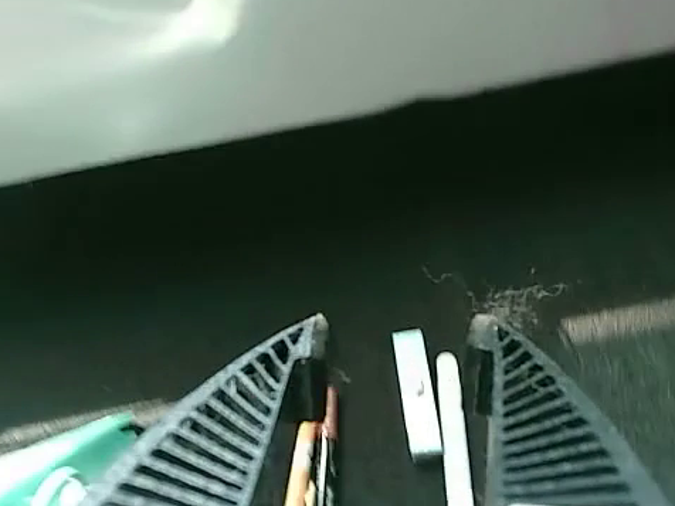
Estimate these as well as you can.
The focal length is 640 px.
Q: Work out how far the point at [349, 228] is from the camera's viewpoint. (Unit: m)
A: 0.432
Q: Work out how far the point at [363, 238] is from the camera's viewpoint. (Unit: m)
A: 0.424
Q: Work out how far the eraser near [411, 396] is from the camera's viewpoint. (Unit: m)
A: 0.347
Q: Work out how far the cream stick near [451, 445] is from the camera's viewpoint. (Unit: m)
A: 0.328
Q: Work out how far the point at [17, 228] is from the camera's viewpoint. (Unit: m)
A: 0.482
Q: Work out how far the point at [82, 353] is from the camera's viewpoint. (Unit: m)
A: 0.403
